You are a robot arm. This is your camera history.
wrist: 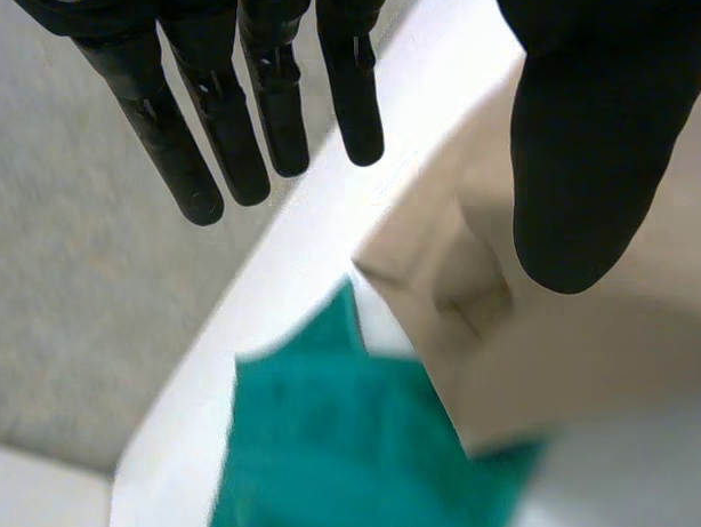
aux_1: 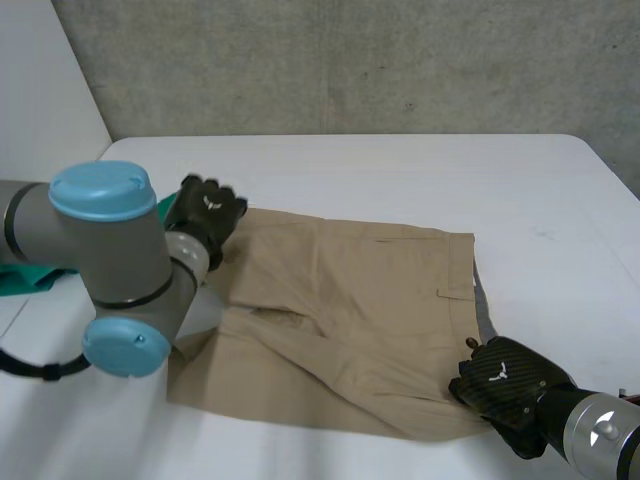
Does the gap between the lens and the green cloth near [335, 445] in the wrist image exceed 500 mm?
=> No.
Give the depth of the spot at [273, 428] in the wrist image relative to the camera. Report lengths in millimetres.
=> 291 mm.
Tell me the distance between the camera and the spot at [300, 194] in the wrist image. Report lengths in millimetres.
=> 602 mm.
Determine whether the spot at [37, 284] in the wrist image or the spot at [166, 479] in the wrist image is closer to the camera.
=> The spot at [166, 479] in the wrist image.
